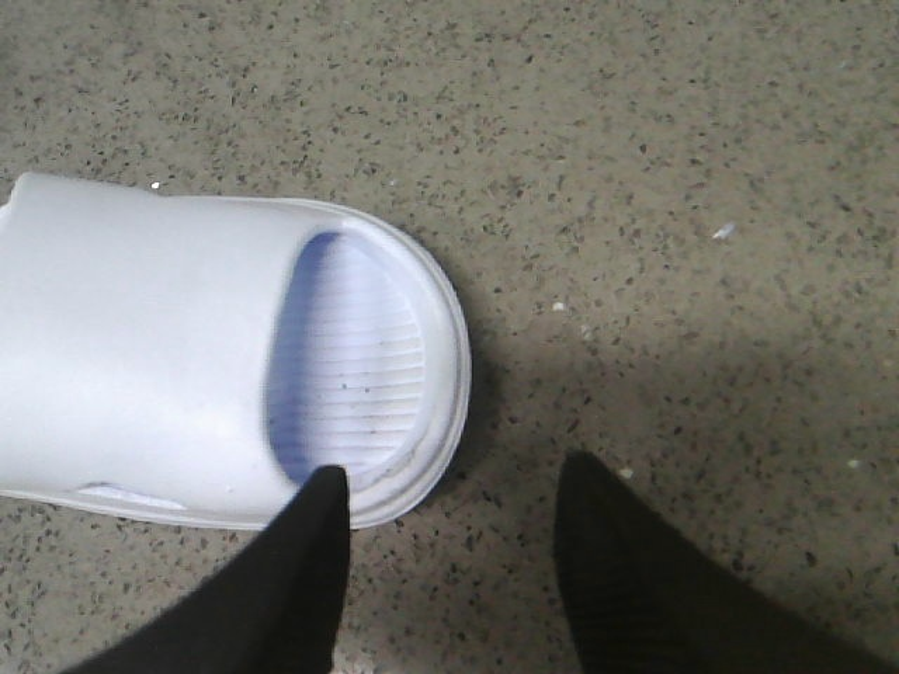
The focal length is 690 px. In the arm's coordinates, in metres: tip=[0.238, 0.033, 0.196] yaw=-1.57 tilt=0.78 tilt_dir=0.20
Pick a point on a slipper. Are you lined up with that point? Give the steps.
Slipper: at (204, 350)
Spot straight below the gripper: (515, 547)
Error right in the image ≈ -0.069 m
Error up in the image ≈ 0.047 m
Image right, in the arm's axes = (cos(yaw), sin(yaw)) = (cos(-1.57), sin(-1.57)) = (0.001, -1.000)
Image up, in the arm's axes = (-sin(yaw), cos(yaw)) = (1.000, 0.001)
Move = error right × image right + error up × image up = -0.069 × (0.001, -1.000) + 0.047 × (1.000, 0.001) = (0.047, 0.069) m
Target = tip + move = (0.238, 0.033) + (0.047, 0.069) = (0.285, 0.102) m
Length of the move = √(0.047² + 0.069²) = 0.083 m
Lined up (within 0.02 m)? 0.083 ≥ 0.02, so no
